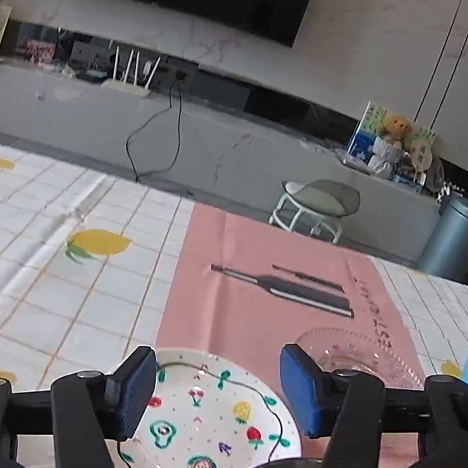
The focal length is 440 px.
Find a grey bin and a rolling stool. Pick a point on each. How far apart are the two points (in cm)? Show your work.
Grey bin: at (464, 229), depth ~ 162.4 cm
Rolling stool: at (324, 202), depth ~ 160.1 cm
Difference in the image plane ~ 63.6 cm
Depth difference = 162.4 - 160.1 = 2.3 cm
Total distance = sqrt(difference in the image plane**2 + depth difference**2) = sqrt(63.6**2 + 2.3**2) = 63.6 cm
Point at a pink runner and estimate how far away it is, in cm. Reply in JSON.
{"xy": [217, 313], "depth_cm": 43.5}
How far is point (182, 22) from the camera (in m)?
1.713
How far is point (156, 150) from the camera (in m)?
1.741
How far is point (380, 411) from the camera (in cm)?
8.4
